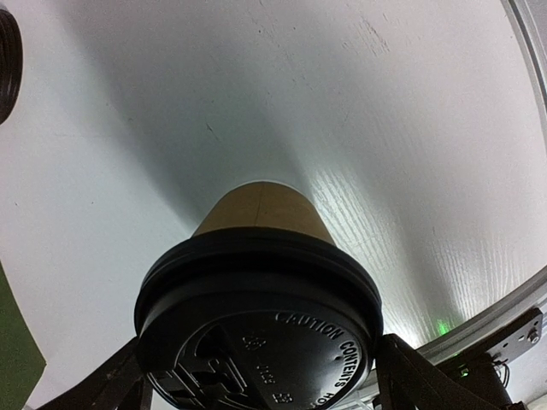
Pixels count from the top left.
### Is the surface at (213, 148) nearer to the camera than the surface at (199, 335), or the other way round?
The surface at (199, 335)

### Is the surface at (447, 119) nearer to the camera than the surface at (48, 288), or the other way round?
The surface at (447, 119)

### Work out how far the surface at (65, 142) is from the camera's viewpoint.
155 millimeters

